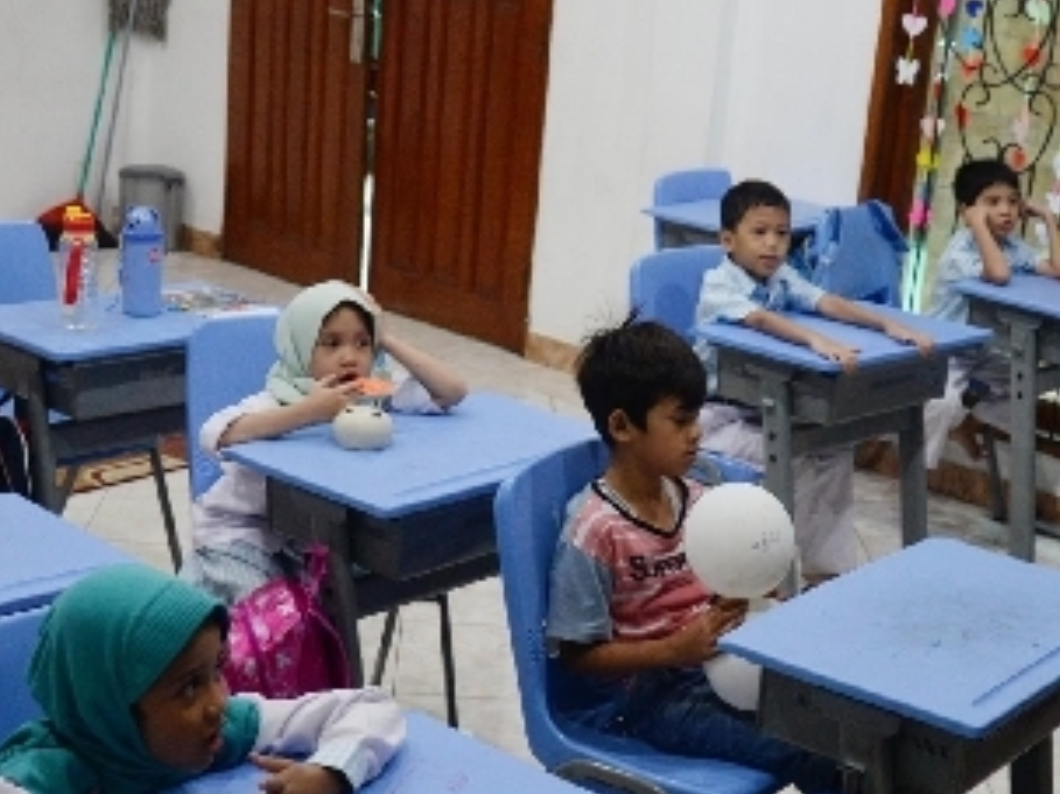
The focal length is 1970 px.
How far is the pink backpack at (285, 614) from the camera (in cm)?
276.4
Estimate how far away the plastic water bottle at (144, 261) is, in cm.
394.9
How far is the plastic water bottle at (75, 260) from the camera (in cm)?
393.4
